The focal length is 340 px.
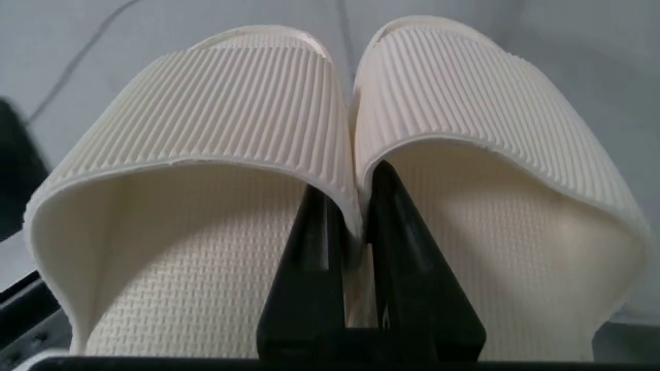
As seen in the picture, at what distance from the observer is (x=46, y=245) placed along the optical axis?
0.096 meters

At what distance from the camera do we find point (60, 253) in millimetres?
101

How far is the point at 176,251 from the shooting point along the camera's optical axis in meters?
0.113

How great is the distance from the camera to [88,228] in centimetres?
10.9

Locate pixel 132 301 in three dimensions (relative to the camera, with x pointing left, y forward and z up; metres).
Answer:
(0.064, 0.110, -0.039)

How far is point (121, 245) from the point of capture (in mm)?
117

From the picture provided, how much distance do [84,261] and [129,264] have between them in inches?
0.52

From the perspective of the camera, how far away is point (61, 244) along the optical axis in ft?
0.330

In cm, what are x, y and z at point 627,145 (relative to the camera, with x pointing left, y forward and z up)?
(-25.1, 27.5, 3.2)

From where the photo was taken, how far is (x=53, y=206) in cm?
9.3

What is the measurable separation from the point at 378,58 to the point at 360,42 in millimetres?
418

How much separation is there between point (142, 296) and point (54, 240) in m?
0.031

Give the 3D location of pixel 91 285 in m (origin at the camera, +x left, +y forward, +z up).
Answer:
(0.080, 0.113, -0.035)

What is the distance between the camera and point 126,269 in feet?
0.380

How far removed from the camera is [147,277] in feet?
0.368
